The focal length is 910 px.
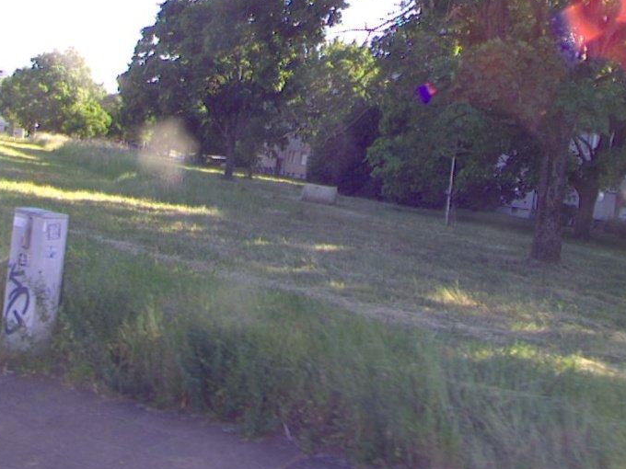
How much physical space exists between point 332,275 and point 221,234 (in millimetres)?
4689

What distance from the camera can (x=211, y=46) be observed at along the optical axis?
1578 centimetres

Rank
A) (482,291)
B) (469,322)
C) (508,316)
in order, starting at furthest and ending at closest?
1. (482,291)
2. (508,316)
3. (469,322)

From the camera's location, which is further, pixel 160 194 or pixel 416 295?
pixel 160 194

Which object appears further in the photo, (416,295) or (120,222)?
(120,222)

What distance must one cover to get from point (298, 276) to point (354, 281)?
77 centimetres

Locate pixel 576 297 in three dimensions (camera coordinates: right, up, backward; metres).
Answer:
(3.66, -0.83, -12.96)

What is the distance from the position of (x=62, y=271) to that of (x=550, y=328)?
502 cm

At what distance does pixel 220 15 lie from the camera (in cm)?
1613

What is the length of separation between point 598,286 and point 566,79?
11.7 ft

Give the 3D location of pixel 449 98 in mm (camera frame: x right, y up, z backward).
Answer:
(2079, 2021, -13909)

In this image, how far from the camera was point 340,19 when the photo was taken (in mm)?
20221

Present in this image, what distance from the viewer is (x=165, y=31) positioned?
42746mm

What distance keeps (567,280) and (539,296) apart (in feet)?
13.0

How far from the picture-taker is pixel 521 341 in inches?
307

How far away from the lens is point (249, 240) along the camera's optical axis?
14.9 meters

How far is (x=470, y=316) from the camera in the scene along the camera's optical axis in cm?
882

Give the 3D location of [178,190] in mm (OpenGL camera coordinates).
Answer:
(-3625, 1157, -24218)

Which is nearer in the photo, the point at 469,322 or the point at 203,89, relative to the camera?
the point at 469,322

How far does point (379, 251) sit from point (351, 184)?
3752cm

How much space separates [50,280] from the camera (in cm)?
582

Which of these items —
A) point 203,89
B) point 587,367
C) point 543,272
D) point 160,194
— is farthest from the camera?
point 203,89

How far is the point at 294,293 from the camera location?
8.54 meters
